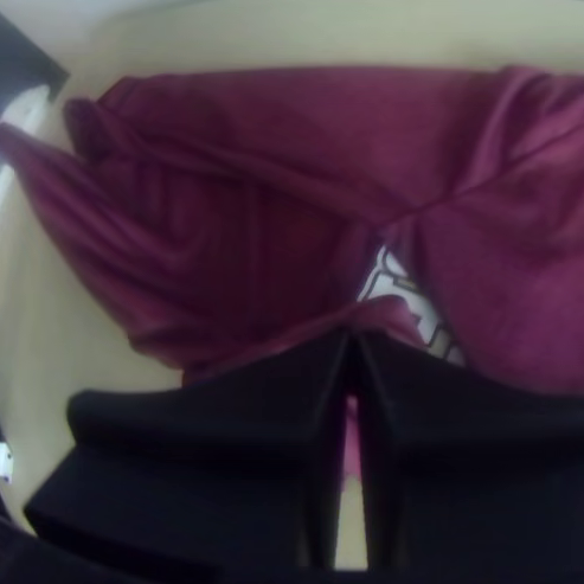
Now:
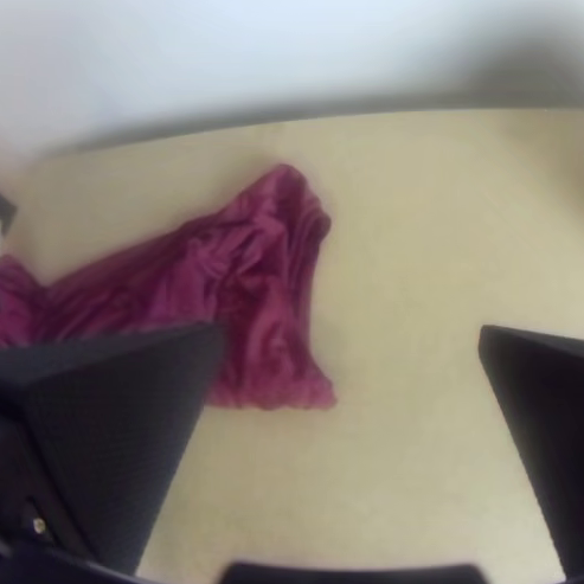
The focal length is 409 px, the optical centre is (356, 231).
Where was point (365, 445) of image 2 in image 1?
hidden
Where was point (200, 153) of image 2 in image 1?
[307, 8]
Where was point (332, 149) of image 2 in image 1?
[493, 22]
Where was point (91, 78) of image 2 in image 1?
out of view
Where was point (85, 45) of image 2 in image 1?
out of view
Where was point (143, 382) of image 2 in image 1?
on the gripper
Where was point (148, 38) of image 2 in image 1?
out of view
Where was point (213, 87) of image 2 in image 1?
out of view
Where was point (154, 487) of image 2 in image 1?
on the gripper
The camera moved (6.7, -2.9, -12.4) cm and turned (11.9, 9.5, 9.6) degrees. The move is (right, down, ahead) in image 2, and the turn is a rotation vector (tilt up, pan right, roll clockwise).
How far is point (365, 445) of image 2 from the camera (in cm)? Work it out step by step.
In image 1: hidden, so can't triangulate
Depth by eye ≈ 30.3 cm
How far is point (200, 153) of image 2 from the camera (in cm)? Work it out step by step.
In image 1: (307, 8)
Lens distortion: too large to triangulate
Depth by eye ≈ 53.4 cm
